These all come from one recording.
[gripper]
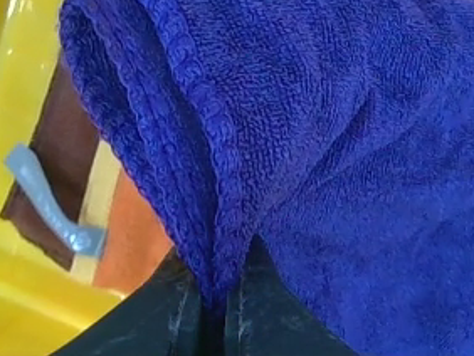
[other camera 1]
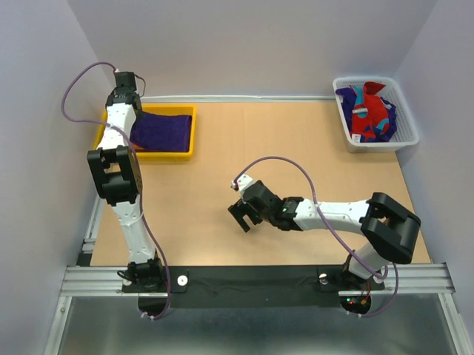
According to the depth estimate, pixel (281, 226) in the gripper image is 18 cm from the camera.
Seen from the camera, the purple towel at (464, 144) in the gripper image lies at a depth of 21 cm.
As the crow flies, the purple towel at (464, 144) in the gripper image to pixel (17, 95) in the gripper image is 19 cm.
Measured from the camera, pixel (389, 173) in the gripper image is 20 cm away.
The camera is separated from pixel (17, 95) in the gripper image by 29 cm.
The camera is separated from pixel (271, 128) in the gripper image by 13 cm.
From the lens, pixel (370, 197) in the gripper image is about 20 cm away.
